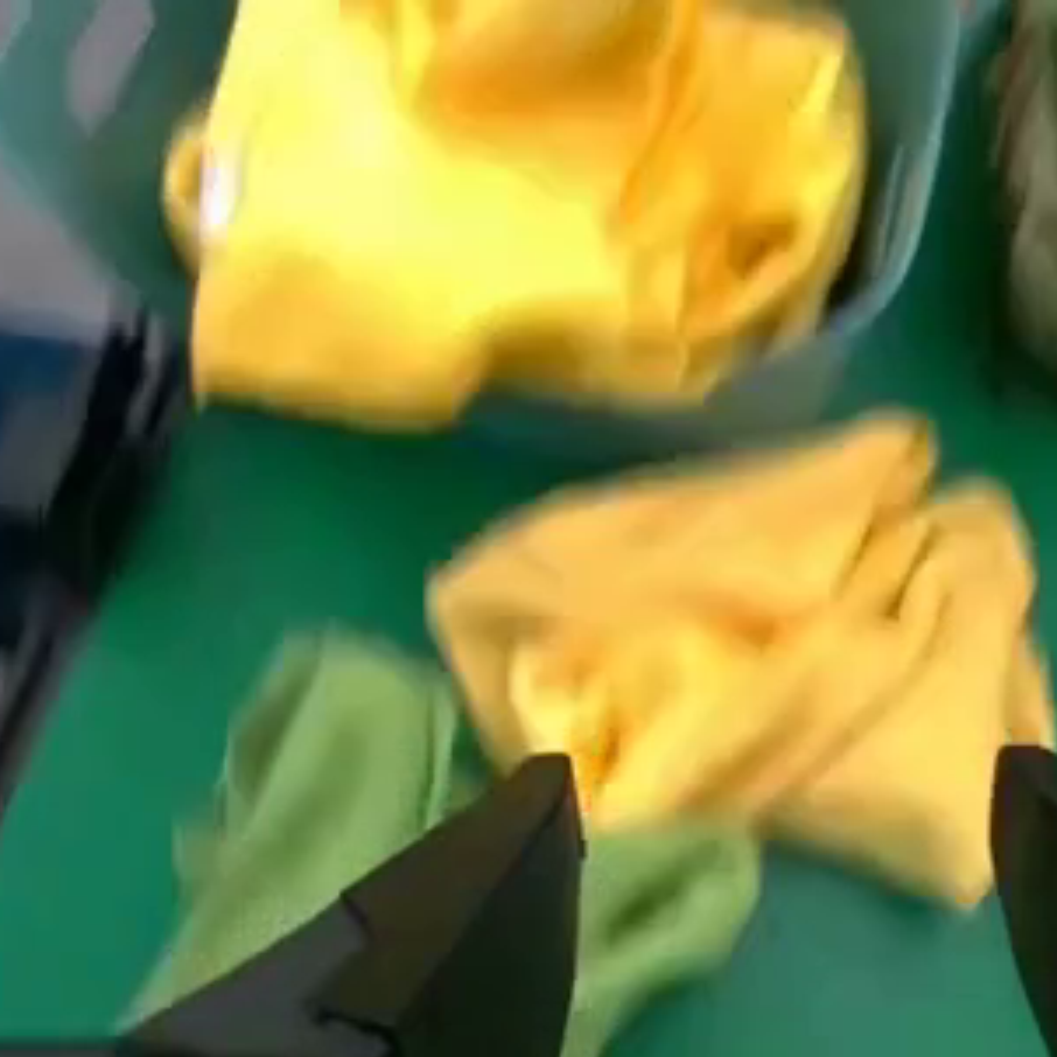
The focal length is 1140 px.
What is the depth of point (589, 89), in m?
0.339
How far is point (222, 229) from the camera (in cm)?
30.8
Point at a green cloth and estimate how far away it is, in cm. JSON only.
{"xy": [344, 782], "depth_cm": 32.5}
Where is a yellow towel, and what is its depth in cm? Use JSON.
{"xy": [523, 190], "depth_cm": 30.9}
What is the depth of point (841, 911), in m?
0.366
